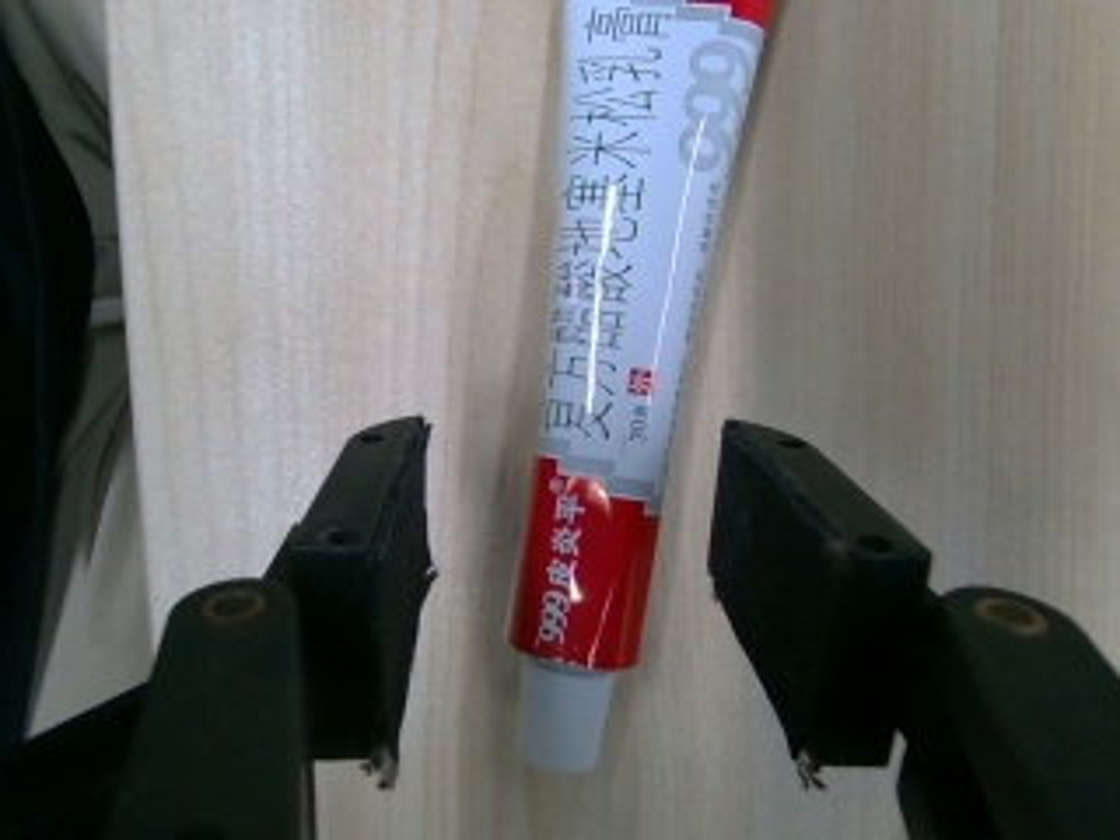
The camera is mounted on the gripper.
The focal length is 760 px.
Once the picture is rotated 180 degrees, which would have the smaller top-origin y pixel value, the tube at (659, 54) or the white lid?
the white lid
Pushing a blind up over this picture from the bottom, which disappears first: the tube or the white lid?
the white lid
